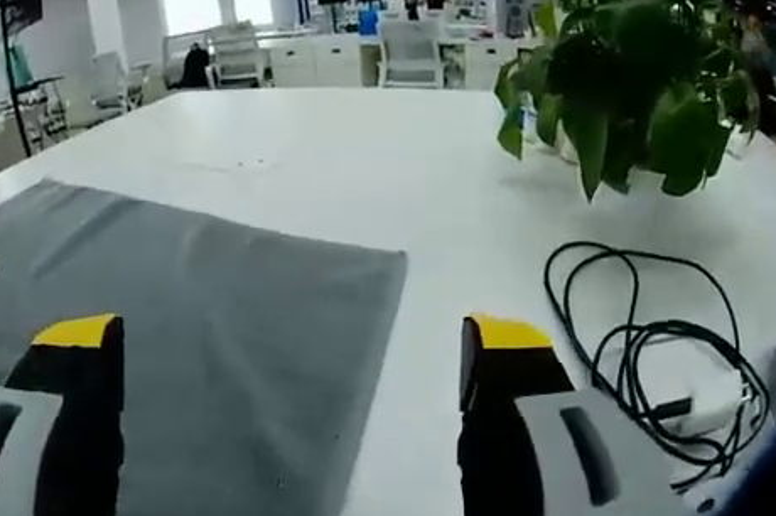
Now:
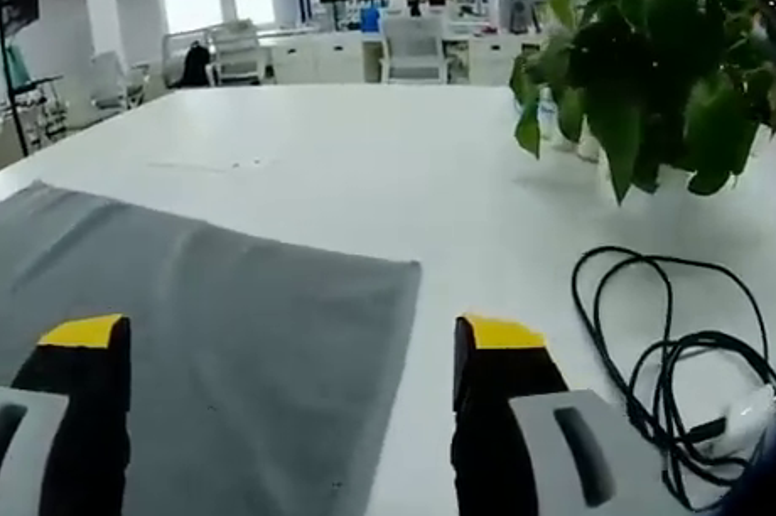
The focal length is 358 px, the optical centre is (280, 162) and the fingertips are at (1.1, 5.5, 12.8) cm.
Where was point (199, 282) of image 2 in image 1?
[208, 269]
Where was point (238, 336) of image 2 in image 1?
[245, 315]
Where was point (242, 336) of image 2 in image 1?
[248, 315]
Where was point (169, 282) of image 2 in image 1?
[181, 270]
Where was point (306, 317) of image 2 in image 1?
[304, 298]
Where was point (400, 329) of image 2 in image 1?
[388, 309]
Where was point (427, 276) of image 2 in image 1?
[412, 264]
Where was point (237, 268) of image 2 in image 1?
[242, 257]
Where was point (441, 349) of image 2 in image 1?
[425, 328]
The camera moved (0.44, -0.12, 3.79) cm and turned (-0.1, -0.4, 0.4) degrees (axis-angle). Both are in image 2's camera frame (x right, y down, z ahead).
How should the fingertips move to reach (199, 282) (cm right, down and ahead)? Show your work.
Match in image 1: (208, 269)
Lens distortion: too large to triangulate
Depth by eye ≈ 31.0 cm
Right of the camera ≈ -7.4 cm
Down from the camera ≈ 11.1 cm
From the fingertips = (right, down, depth) - fingertips = (-7.4, 11.1, 31.0) - (1.1, 5.5, 12.8) = (-8.5, 5.6, 18.2) cm
Would the fingertips close on that exact spot? no
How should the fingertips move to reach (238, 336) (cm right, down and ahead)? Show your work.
Match in image 1: (245, 315)
Lens distortion: too large to triangulate
Depth by eye ≈ 24.6 cm
Right of the camera ≈ -3.1 cm
Down from the camera ≈ 13.2 cm
From the fingertips = (right, down, depth) - fingertips = (-3.1, 13.2, 24.6) - (1.1, 5.5, 12.8) = (-4.2, 7.7, 11.8) cm
Would the fingertips close on that exact spot? no
